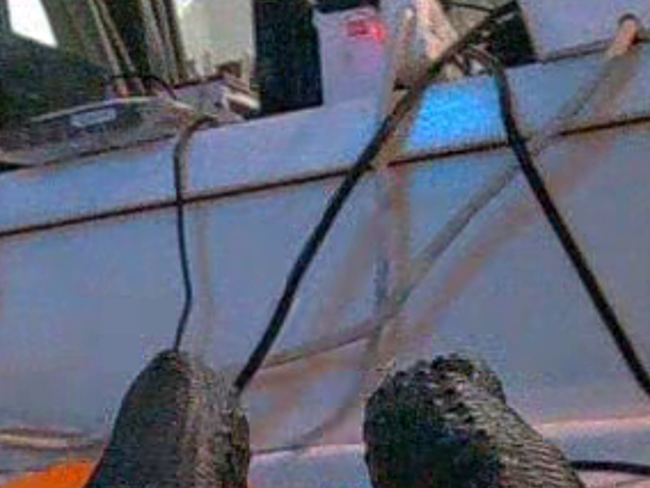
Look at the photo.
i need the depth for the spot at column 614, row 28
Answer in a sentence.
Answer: The camera is separated from the spot at column 614, row 28 by 17.7 inches.
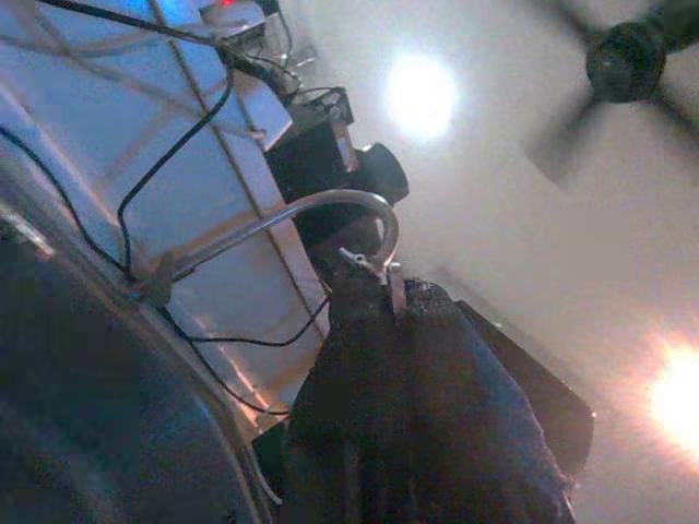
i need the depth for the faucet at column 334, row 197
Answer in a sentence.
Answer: The camera is separated from the faucet at column 334, row 197 by 22.0 inches.
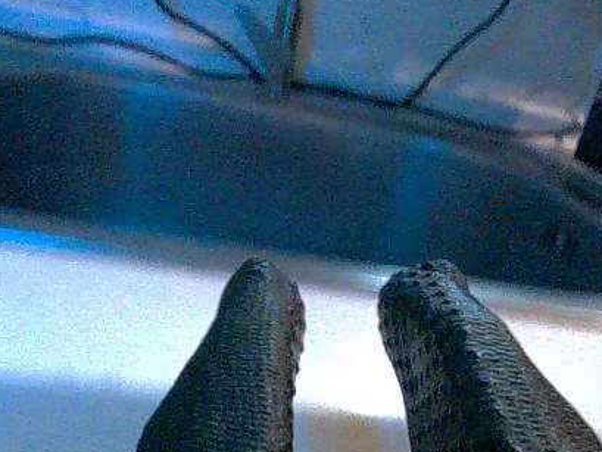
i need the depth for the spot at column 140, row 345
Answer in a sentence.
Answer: The camera is separated from the spot at column 140, row 345 by 5.7 inches.
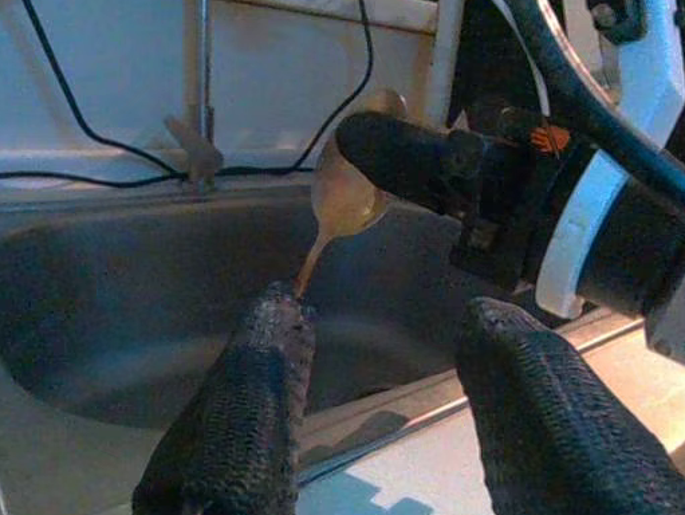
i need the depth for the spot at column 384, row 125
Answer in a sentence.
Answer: The camera is separated from the spot at column 384, row 125 by 8.0 inches.
